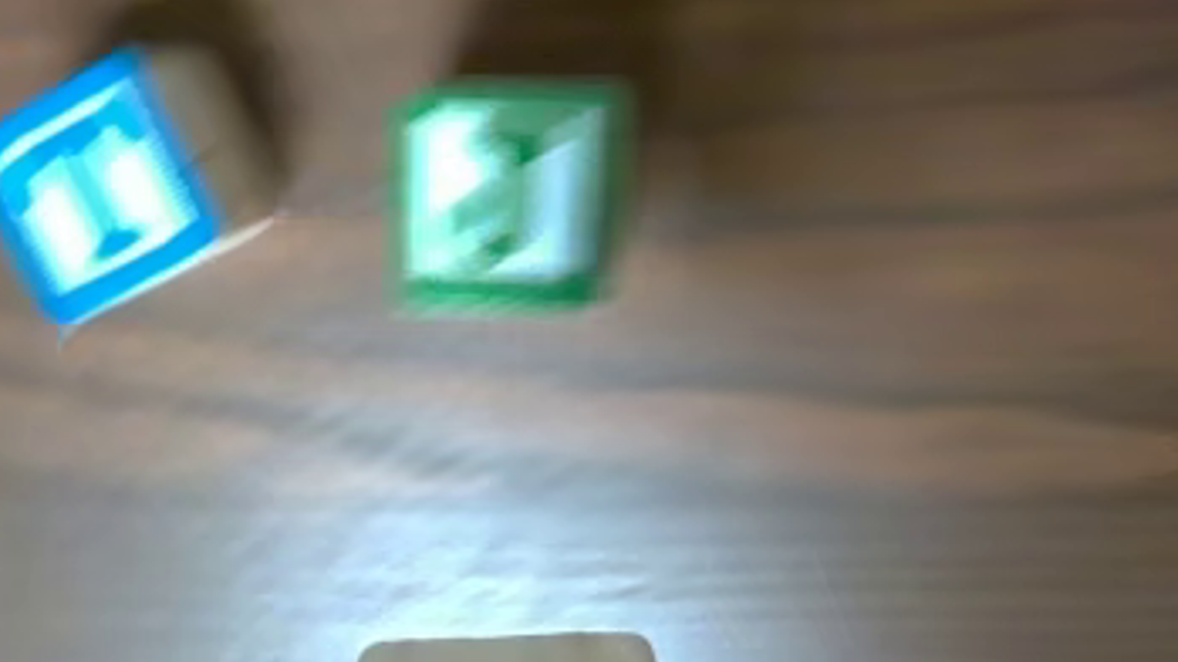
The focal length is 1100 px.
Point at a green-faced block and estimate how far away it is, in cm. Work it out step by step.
Pixel: (507, 197)
Edge pixels: (393, 194), (629, 194)
Apparent size = 629 − 393 = 236 px
Physical size ≈ 3.3 cm
Distance = focal length × physical size ÷ apparent size = 1100 × 3.3 ÷ 236 = 15.4 cm
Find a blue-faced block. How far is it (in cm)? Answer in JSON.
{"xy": [99, 194], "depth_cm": 16.2}
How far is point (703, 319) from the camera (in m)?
0.184
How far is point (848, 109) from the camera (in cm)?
16.9
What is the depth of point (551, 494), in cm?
20.0
